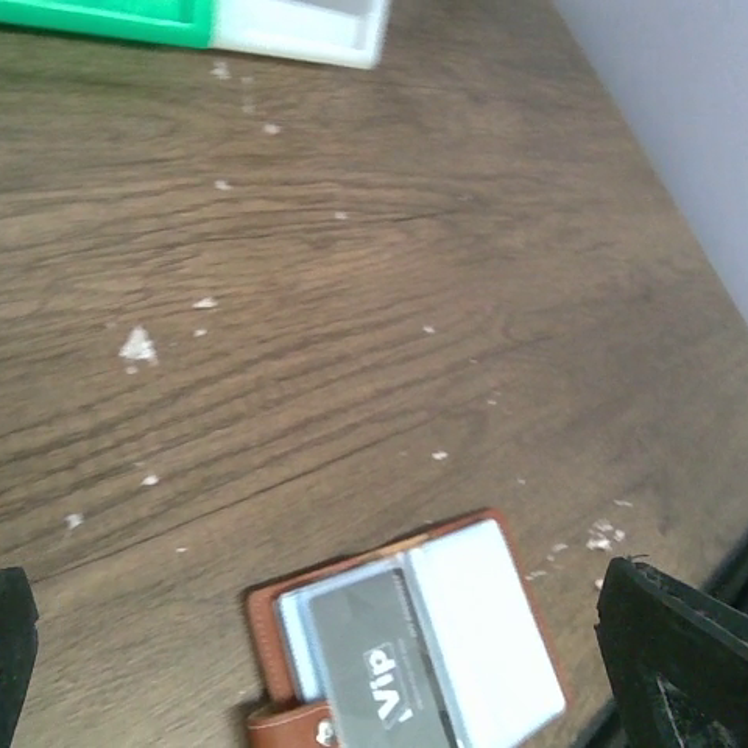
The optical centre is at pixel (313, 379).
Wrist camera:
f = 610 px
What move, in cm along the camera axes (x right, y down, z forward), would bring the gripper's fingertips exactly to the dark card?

(2.7, 9.2, 15.5)

